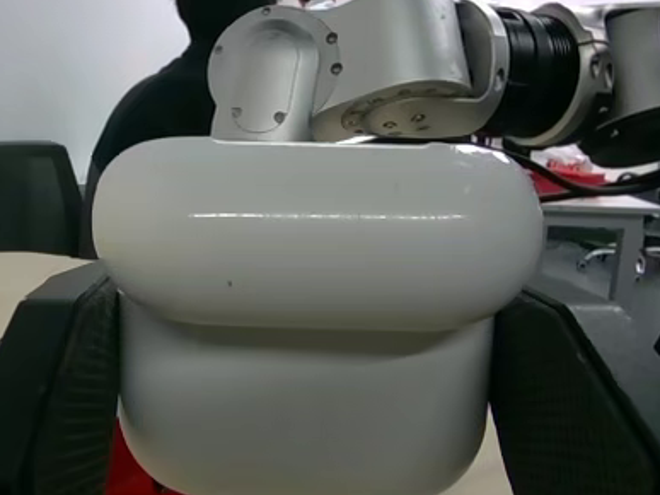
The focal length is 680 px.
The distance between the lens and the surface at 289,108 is 0.272 meters.
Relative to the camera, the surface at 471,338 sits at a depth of 0.087 meters.
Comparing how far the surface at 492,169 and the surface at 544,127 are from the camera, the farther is the surface at 544,127.
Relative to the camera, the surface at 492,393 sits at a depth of 0.095 meters.
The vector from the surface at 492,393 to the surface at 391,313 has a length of 0.025 meters.
